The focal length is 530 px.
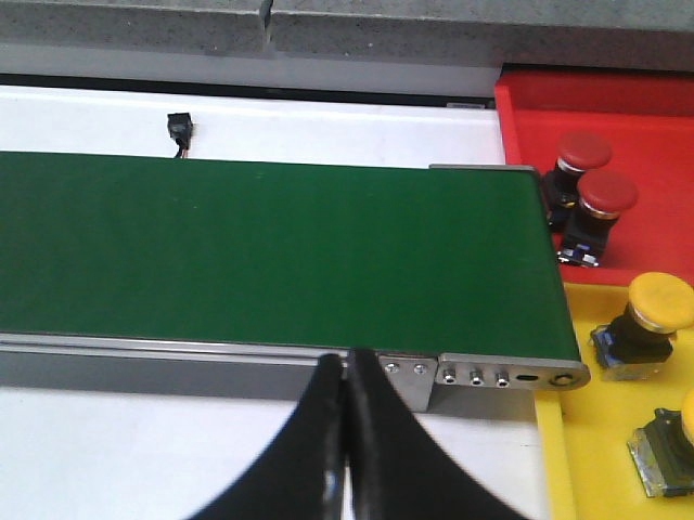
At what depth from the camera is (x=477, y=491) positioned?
0.215ft

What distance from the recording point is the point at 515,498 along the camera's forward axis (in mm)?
308

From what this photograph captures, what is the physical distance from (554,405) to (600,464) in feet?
0.148

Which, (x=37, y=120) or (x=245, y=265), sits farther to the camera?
(x=37, y=120)

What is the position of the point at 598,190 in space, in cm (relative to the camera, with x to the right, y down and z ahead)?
(16.7, -3.8, 35.3)

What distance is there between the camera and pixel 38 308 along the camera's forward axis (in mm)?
310

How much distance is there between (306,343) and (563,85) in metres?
0.372

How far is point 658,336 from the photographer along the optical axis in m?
0.310

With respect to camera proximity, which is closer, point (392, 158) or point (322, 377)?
point (322, 377)

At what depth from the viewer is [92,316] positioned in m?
0.306

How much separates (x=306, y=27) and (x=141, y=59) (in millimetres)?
177

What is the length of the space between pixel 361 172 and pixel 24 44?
39.2 centimetres

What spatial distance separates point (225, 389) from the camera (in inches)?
13.38

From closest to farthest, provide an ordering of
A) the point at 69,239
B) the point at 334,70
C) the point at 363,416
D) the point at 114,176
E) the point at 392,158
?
1. the point at 363,416
2. the point at 69,239
3. the point at 114,176
4. the point at 392,158
5. the point at 334,70

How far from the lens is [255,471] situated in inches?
2.79

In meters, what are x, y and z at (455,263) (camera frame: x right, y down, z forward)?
(0.069, 0.010, 0.328)

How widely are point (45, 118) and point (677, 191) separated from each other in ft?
1.941

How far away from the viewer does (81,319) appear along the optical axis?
305mm

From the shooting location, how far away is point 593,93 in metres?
0.510

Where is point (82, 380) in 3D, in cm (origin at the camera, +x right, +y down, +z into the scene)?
(-16.5, 8.4, 34.1)

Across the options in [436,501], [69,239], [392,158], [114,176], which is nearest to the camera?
[436,501]

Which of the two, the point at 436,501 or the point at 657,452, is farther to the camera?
the point at 657,452

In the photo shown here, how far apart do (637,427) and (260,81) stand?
0.442 meters
